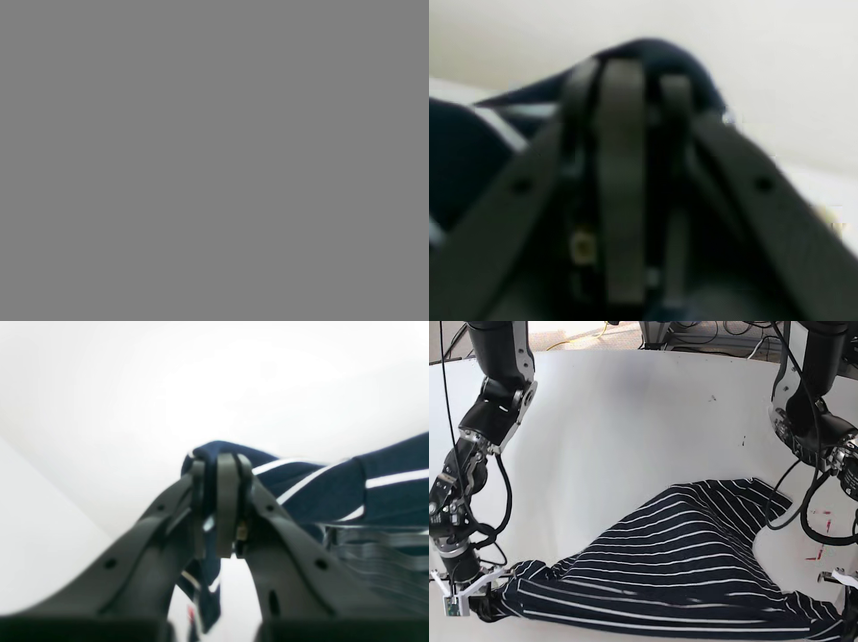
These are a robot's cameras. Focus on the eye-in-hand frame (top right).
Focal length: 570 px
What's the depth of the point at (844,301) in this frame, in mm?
approximately 63 millimetres

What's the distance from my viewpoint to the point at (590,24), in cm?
approximately 54.4 centimetres

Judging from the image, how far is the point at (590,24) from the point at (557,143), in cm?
approximately 46.9 centimetres

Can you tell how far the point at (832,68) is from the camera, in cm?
approximately 56.6 centimetres

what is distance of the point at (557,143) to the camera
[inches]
approximately 3.7 inches

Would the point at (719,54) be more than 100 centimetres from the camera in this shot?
no

